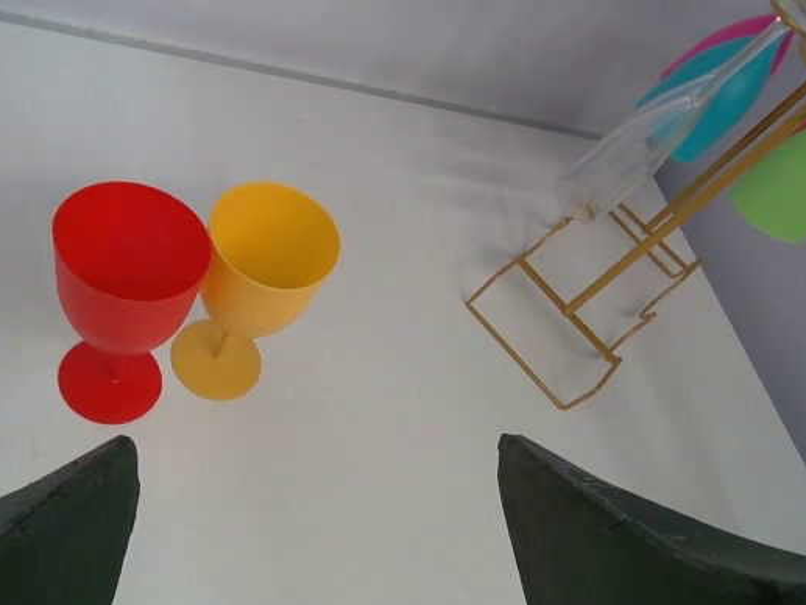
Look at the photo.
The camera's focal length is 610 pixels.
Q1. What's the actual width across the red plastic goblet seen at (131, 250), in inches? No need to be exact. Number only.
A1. 3

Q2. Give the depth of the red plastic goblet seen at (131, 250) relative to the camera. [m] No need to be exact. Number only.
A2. 0.37

